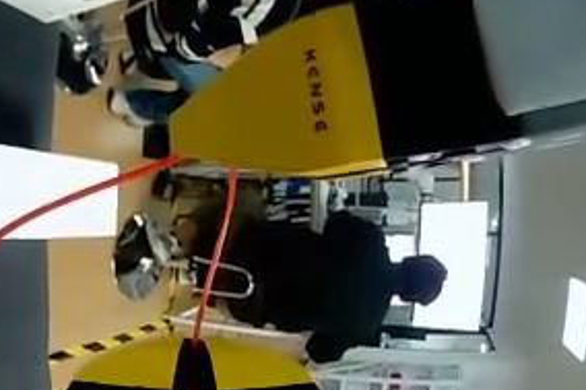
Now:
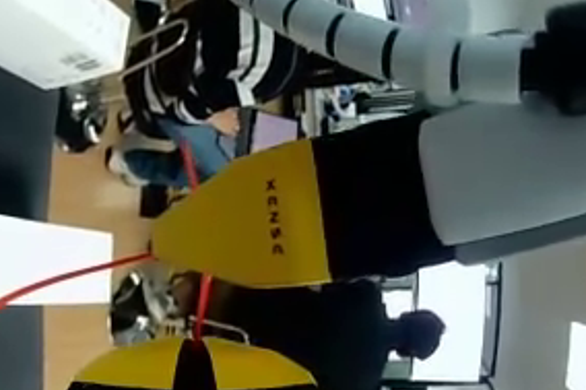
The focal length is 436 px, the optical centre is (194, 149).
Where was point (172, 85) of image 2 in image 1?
[174, 22]
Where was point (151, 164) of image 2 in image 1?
[154, 104]
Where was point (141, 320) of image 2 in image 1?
[145, 262]
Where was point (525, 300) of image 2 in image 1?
[525, 250]
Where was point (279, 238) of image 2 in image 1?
[322, 113]
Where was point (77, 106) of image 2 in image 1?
[78, 47]
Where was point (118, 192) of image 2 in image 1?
[121, 133]
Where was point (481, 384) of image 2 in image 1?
[480, 335]
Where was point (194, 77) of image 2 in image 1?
[198, 14]
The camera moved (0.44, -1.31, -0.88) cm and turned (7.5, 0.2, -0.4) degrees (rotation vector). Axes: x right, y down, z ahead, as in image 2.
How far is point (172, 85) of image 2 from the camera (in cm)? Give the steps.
Same point in image 1: (174, 22)
Lens distortion: small
Corrected for the turn = (174, 22) rotated by (-7.5, -0.2, 0.4) degrees = (174, 82)
Disparity in y = 82 - 85 = -3 px, too small to triangulate
Depth by eye ≈ 110.0 cm
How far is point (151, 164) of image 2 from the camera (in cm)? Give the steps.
Same point in image 1: (154, 104)
Lens distortion: small
Corrected for the turn = (154, 104) rotated by (-7.5, -0.2, 0.4) degrees = (153, 161)
Disparity in y = 161 - 164 = -3 px, too small to triangulate
Depth by eye ≈ 167.5 cm
